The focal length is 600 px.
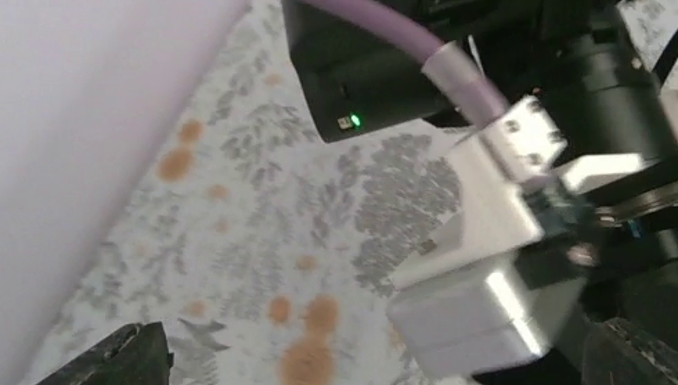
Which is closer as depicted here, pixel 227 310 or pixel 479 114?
pixel 479 114

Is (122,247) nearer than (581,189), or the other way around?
(581,189)

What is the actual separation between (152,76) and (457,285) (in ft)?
1.81

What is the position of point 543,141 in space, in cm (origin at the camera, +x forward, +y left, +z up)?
(13.9, -4.8, 1.2)

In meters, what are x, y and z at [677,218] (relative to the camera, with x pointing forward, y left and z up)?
(0.175, -0.101, -0.008)

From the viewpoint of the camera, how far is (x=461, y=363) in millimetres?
158

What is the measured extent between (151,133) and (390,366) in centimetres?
36.0

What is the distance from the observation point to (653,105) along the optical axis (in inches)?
7.83

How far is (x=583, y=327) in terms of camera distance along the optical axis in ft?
0.64

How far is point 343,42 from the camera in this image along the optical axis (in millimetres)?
208

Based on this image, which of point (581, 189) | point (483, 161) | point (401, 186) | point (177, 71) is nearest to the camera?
point (483, 161)

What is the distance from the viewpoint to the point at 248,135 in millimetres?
621

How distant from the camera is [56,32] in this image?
1.697 ft

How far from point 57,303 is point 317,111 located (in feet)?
1.58

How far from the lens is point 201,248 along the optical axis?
575 mm

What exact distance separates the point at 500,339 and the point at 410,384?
0.33 meters

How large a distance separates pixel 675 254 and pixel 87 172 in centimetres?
54.3

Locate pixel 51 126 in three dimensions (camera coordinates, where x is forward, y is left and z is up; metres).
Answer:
(0.540, 0.257, 0.060)

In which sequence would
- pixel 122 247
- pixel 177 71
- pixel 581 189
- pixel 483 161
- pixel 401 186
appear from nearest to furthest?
pixel 483 161, pixel 581 189, pixel 401 186, pixel 122 247, pixel 177 71

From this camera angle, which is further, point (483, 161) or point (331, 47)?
point (331, 47)

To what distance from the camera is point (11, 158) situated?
1.692 feet

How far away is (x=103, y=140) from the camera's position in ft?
1.96

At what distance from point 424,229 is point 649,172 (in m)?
0.34
